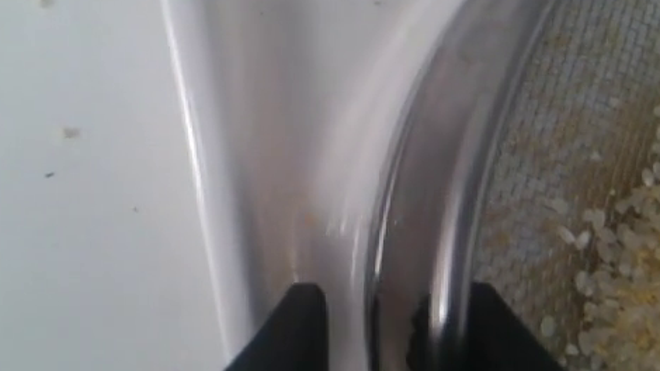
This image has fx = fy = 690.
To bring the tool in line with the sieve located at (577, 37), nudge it right.
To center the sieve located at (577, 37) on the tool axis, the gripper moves 4.0 cm to the right and 4.3 cm up.
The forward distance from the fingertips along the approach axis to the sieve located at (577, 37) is 4.4 cm.
